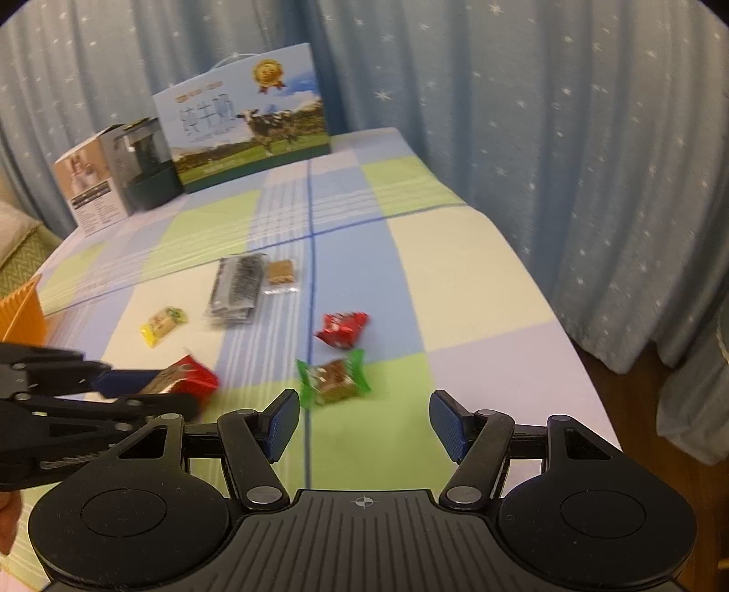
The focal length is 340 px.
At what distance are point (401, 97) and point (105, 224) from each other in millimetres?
665

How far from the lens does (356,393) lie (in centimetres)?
20.0

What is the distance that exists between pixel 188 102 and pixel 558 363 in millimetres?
605

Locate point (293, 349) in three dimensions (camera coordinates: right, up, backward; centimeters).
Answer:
(-4.9, -2.4, -23.5)

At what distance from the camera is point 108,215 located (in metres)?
0.517

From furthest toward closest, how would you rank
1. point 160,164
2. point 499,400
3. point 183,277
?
point 160,164 → point 183,277 → point 499,400

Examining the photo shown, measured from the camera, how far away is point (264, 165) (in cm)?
52.4

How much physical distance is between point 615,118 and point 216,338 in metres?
0.899

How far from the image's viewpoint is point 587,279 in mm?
878

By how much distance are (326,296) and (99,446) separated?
0.199 m

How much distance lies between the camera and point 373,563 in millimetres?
41

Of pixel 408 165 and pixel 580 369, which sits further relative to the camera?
pixel 408 165

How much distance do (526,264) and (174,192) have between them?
839mm

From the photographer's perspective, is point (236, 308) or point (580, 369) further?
point (236, 308)

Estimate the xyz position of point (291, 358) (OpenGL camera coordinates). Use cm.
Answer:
(-4.9, -2.9, -22.9)

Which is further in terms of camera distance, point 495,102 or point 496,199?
point 496,199

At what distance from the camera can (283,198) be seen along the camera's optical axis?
1.379 ft

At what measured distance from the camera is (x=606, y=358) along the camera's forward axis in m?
0.944

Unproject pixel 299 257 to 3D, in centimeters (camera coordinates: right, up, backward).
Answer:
(-6.0, 5.4, -31.4)

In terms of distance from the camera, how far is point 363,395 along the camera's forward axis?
200 mm

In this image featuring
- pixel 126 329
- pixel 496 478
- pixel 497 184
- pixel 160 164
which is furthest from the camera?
pixel 497 184

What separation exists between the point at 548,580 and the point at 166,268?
41.7 cm

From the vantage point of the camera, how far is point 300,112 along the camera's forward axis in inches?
18.68
